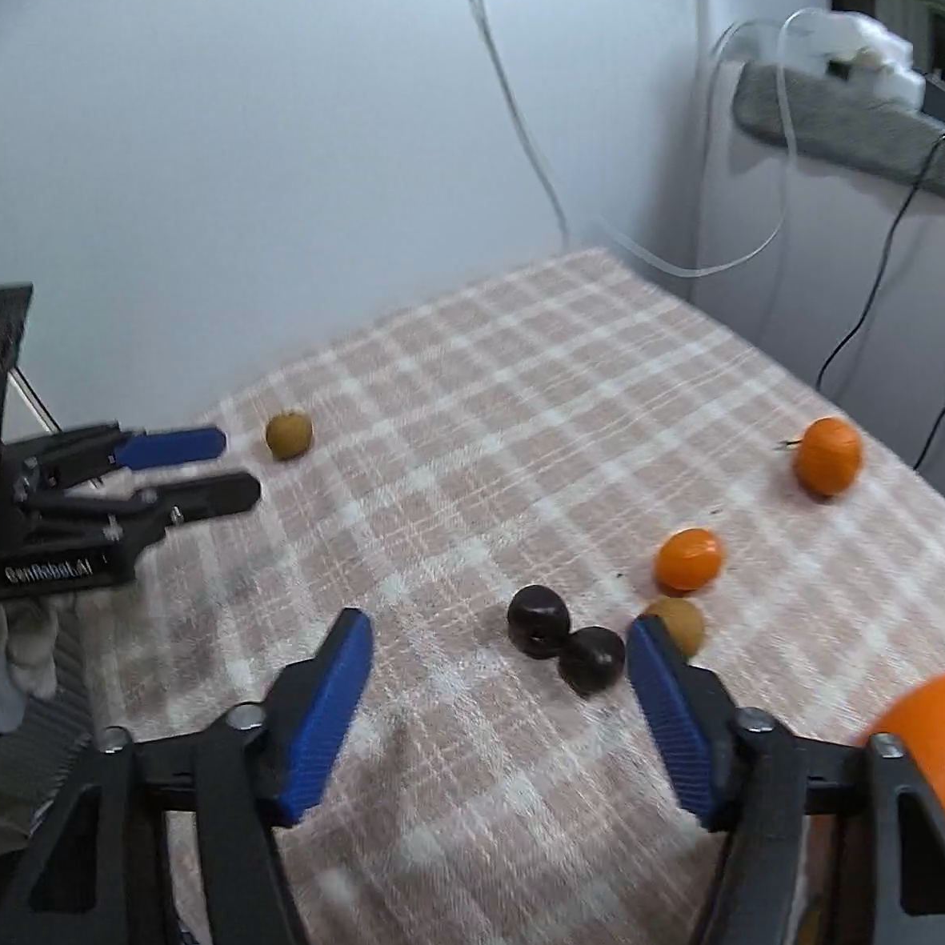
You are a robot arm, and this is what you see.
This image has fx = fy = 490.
<question>Which is it in the photo: is the dark fruit at (537, 612) to the left or to the right of the green-brown fruit at (683, 619)?
a: right
b: left</question>
<answer>b</answer>
<question>The dark fruit at (537, 612) narrower than 1 cm?
a: No
b: Yes</question>
<answer>a</answer>
